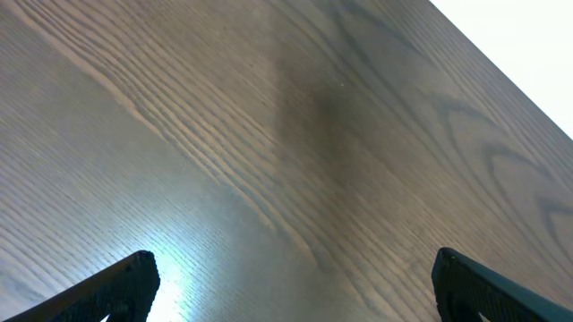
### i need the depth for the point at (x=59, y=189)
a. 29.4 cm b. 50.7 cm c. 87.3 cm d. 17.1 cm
a

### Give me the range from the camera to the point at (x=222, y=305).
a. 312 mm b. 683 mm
a

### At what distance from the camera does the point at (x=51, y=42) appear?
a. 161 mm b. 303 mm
b

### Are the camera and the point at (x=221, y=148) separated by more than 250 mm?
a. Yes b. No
a

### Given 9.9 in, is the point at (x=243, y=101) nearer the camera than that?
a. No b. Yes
a

